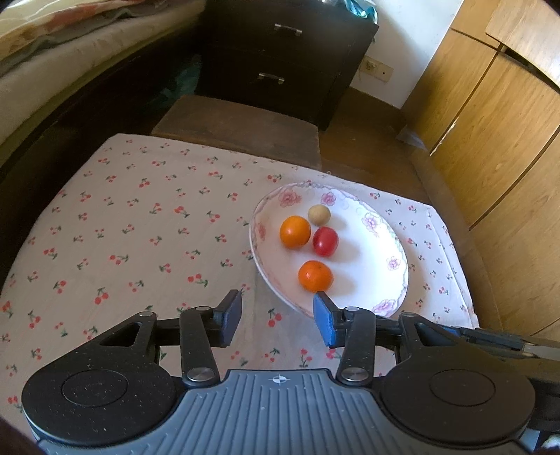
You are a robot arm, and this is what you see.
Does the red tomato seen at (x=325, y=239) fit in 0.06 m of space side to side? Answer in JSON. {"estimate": true}
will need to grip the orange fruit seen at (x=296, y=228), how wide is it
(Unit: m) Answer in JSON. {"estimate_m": 0.033}
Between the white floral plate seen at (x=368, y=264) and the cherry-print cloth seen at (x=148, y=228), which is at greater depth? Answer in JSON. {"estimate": "white floral plate"}
